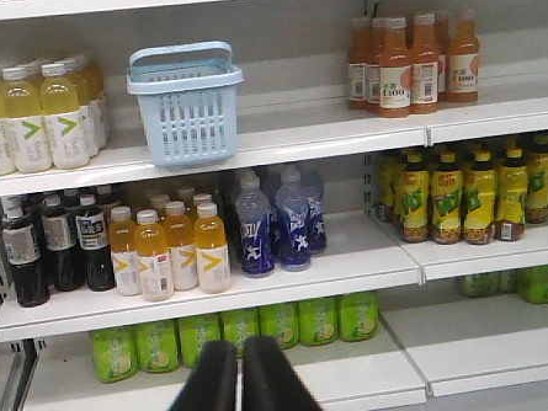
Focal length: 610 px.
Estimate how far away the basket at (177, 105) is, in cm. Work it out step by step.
Real size ≈ 16.1 cm
Endpoints: (141, 110), (235, 99)
Size in pixels = √((235 - 141)² + (110 - 99)²) = 95 px
Depth = focal length × real size / size in pixels = 610 × 16.1 / 95 = 103.4 cm
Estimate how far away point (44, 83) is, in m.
1.07
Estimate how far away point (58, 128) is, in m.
1.08
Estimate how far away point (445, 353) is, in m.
1.42
